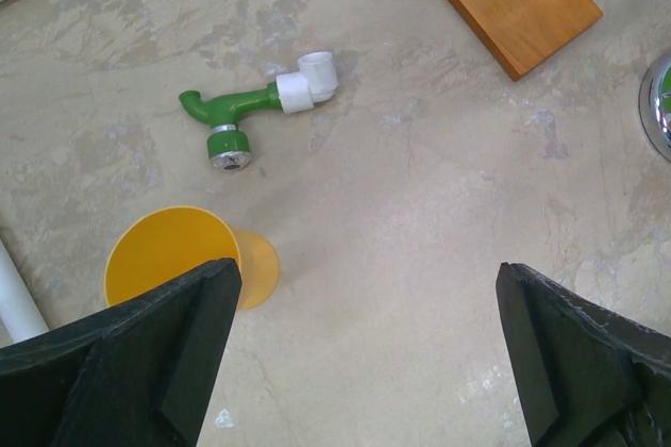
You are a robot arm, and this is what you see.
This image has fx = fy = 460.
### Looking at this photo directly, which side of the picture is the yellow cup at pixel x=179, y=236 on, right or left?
left

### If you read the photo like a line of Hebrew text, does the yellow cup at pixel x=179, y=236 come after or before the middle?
after

